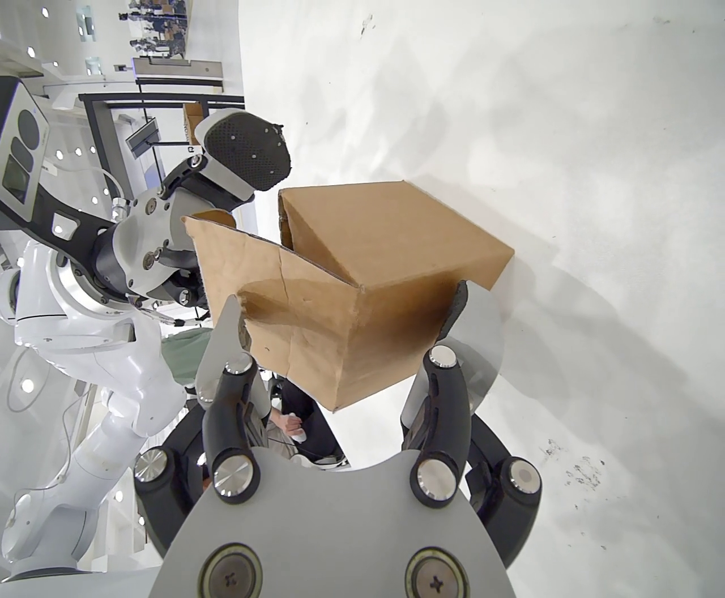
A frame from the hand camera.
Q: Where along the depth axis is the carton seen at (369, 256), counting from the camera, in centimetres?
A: 9.4
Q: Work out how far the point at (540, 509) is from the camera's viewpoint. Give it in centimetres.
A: 12.6
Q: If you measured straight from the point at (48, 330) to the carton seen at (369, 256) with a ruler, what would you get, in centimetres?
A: 27.9
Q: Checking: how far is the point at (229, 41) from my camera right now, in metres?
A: 2.684
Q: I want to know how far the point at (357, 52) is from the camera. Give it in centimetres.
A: 17.6
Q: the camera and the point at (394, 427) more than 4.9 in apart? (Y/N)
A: Y
